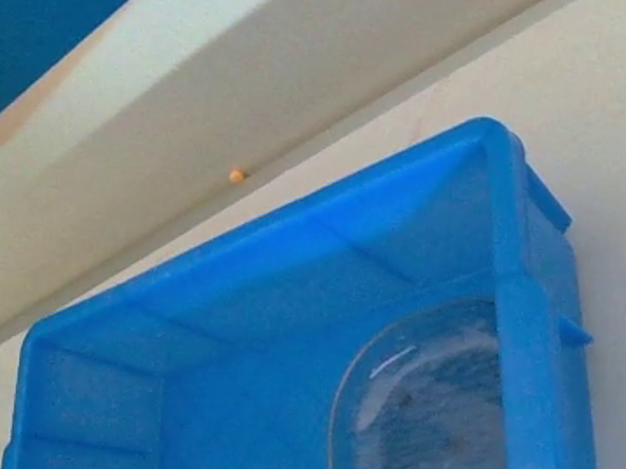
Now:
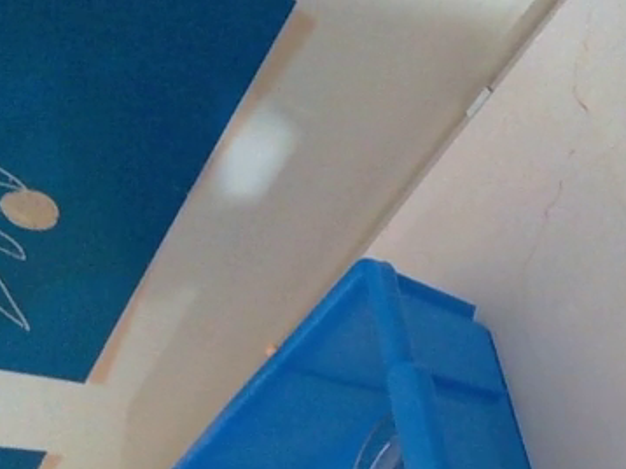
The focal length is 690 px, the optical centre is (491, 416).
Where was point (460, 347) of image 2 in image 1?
[558, 269]
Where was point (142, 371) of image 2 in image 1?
[60, 147]
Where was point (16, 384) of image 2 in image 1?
out of view
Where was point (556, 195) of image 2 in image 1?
out of view
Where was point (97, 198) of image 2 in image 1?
out of view
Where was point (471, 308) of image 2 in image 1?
[567, 221]
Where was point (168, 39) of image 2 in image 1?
out of view
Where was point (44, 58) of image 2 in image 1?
out of view
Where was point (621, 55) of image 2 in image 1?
out of view
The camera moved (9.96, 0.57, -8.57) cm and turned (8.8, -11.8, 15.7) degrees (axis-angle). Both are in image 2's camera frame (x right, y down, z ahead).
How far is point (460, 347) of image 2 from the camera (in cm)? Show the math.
Same point in image 1: (558, 269)
Lens distortion: small
With the camera's turn undone = (558, 269) rotated by (-8.8, 11.8, -15.7) degrees = (672, 341)
Disparity in x = 672 − 460 = 212 px
Pixels from centre = 672 − 491 = 181 px
Depth = (focal length × move right − pixels from centre × move ahead) ÷ disparity = (690 × 9.96 − 181 × (-8.57)) ÷ 212 = (6872.4 − (-1551.17)) ÷ 212 = 8423.57 ÷ 212 = 39.7 cm
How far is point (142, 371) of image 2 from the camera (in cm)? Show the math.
Same point in image 1: (60, 147)
Lens distortion: too large to triangulate
Estimated depth ≈ 65.1 cm
